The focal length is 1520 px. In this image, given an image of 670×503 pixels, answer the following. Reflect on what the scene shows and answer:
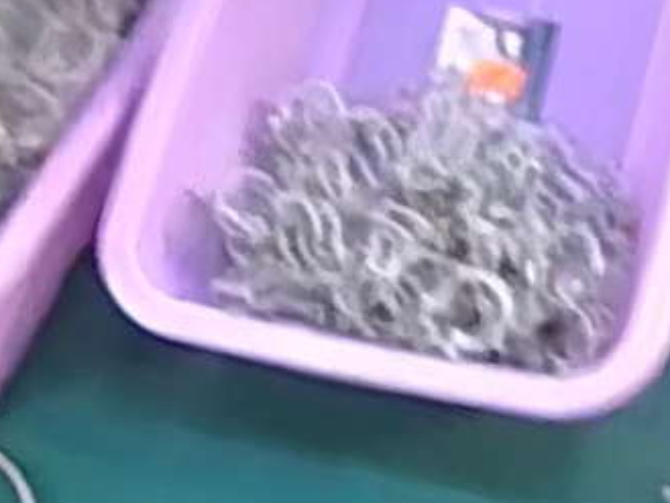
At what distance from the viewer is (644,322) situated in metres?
0.462

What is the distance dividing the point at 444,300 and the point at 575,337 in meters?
0.043

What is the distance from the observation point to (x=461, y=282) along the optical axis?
475mm

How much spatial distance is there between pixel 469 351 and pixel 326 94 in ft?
0.444

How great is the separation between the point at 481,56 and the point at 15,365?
0.207 metres

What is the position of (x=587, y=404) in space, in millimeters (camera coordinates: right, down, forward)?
(78, 47, 466)

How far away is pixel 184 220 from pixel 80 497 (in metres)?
0.102

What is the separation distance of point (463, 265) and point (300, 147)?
104 mm

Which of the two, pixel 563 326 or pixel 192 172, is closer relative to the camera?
pixel 563 326

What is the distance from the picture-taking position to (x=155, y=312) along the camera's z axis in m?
0.502

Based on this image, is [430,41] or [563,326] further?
[430,41]

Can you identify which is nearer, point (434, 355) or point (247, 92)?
point (434, 355)

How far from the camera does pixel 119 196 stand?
1.694ft

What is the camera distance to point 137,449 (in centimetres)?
52.7

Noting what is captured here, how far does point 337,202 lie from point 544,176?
2.80 inches

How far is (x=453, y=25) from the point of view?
1.929 ft

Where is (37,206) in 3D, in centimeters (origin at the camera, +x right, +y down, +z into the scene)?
(-9.9, -1.5, 51.2)

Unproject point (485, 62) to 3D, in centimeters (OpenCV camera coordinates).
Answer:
(5.7, -7.2, 57.5)

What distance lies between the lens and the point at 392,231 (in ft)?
1.590

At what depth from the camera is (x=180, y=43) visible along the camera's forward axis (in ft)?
1.751

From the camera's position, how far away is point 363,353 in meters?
0.488
